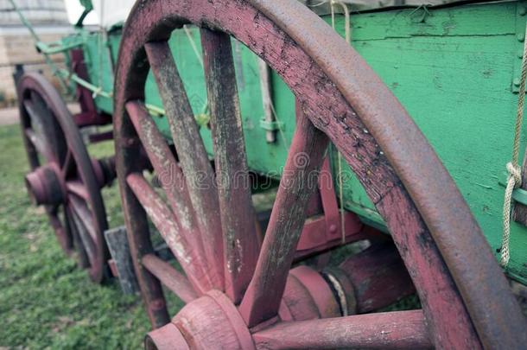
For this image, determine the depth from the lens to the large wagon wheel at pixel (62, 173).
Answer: 3.75m
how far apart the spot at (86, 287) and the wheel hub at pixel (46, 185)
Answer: 0.56m
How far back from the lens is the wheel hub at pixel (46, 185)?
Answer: 3.74m
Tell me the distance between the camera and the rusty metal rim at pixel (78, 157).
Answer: 3.36m
